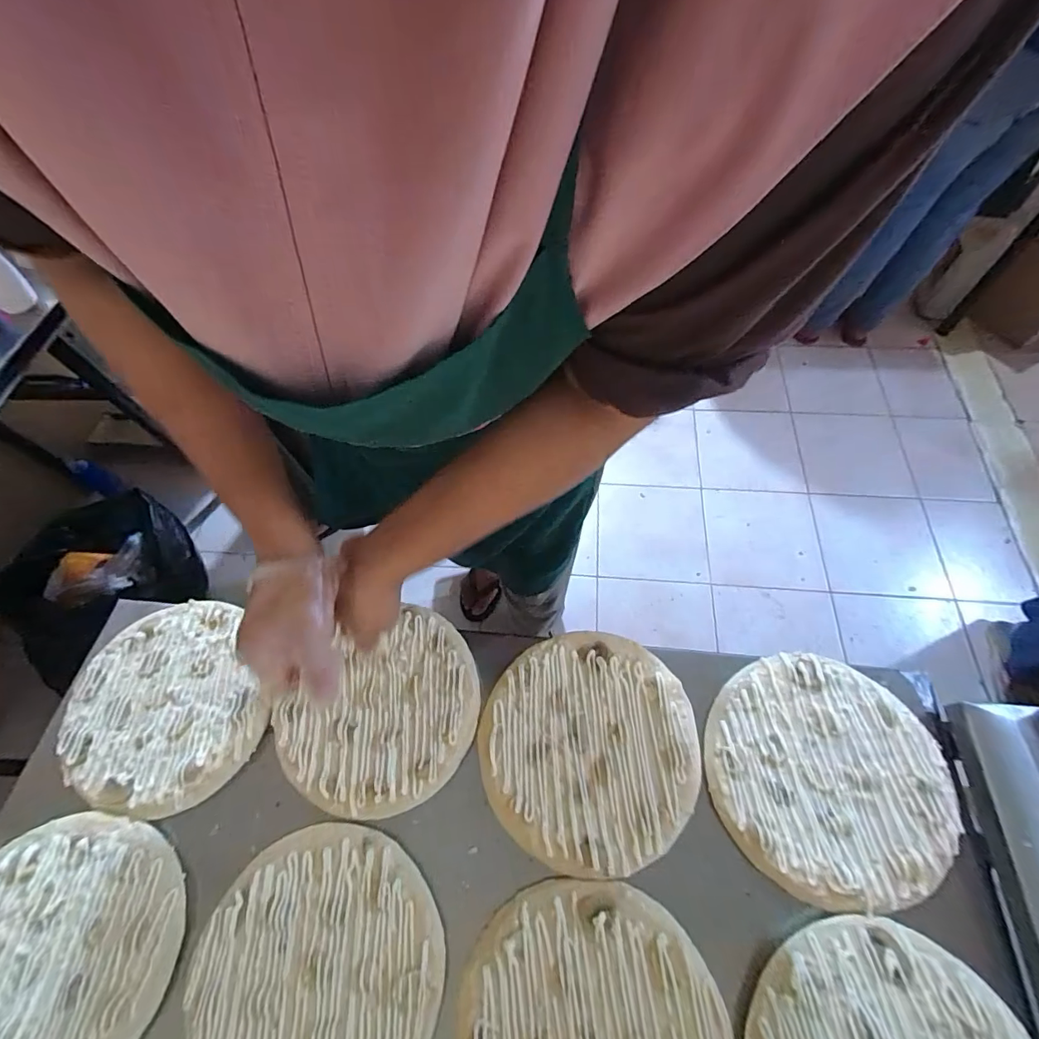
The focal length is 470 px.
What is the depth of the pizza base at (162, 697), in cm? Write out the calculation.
Edges: (162, 607), (162, 818)
True span ≈ 21.3 cm
Apparent span = 818 - 607 = 211 px
Depth = focal length · true span / apparent span = 470 · 21.3 / 211 = 47.4 cm
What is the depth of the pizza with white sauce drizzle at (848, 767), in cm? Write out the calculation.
Edges: (829, 658), (830, 913)
True span ≈ 22.8 cm
Apparent span = √((830 - 829)² + (913 - 658)²) = 255 px
Depth = focal length · true span / apparent span = 470 · 22.8 / 255 = 42.0 cm
